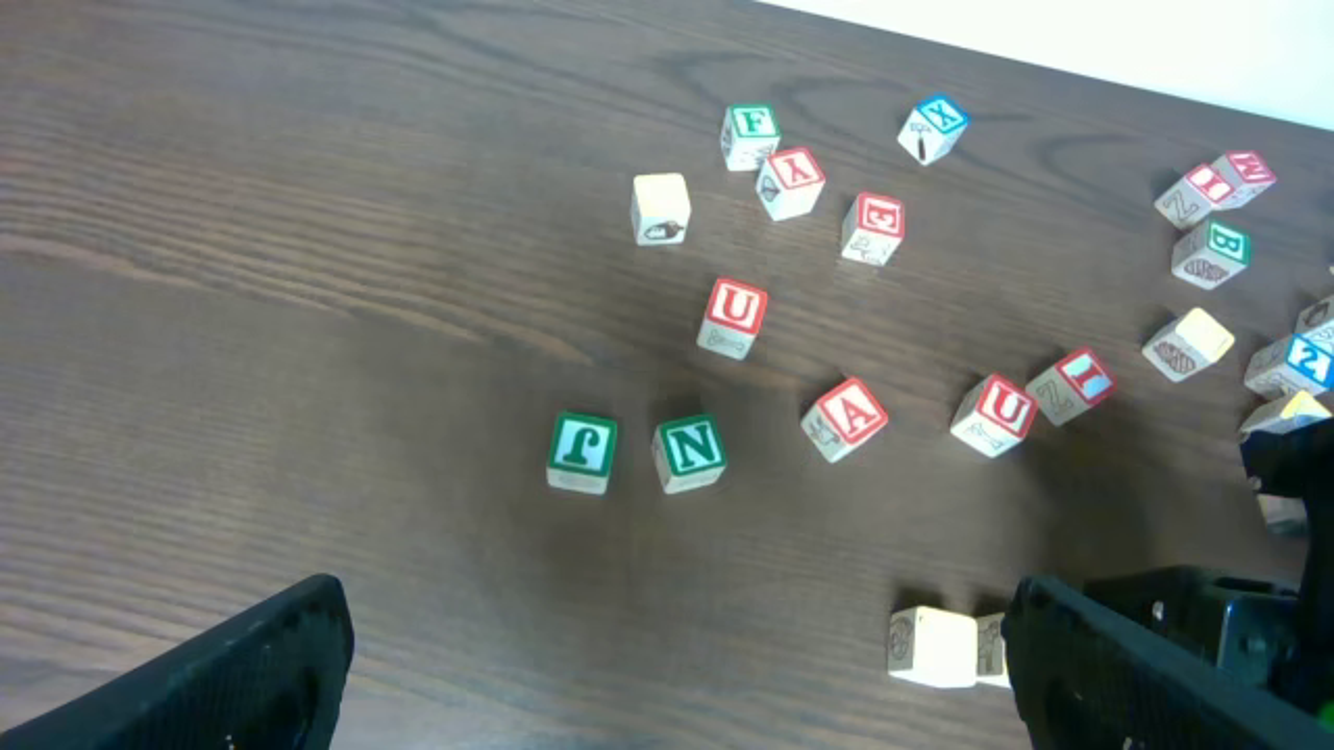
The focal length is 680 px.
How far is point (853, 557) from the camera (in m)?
0.353
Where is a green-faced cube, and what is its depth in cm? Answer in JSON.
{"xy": [580, 457], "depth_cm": 32.6}
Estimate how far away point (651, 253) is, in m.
0.419
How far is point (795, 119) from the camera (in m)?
0.487
